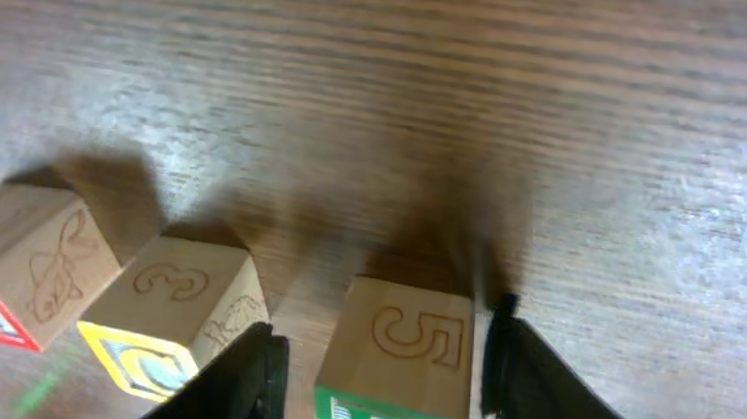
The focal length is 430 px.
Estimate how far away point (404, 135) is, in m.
0.080
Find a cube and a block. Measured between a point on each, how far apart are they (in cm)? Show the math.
Cube: pixel (393, 380), depth ≈ 8.1 cm
Block: pixel (180, 303), depth ≈ 9.6 cm
Gap in the image plane ≈ 4.8 cm
Depth gap = 9.6 − 8.1 = 1.5 cm
Total distance = √(gap in the image plane² + depth gap²) = √(4.8² + 1.5²) = 5.0 cm
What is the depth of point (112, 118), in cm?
9.6
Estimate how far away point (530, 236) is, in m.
0.086
